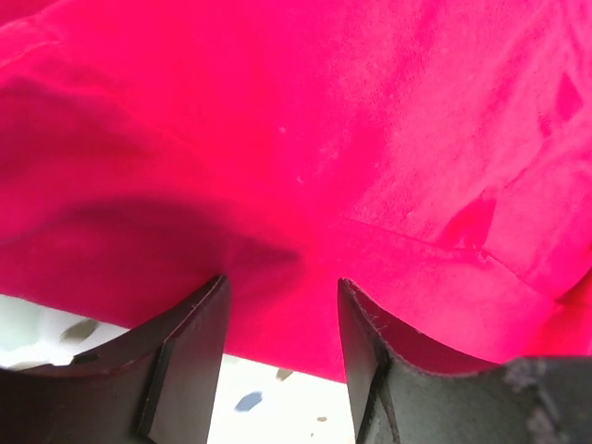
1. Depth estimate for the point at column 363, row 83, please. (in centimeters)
Approx. 14.4 cm
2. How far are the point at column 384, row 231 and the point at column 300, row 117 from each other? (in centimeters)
Approx. 7.4 cm
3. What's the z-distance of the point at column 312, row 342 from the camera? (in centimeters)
Approx. 18.6 cm
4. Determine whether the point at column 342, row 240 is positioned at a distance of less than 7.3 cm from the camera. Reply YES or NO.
NO
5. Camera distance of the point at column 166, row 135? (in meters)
Approx. 0.119 m
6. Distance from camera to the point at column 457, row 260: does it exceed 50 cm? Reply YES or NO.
NO
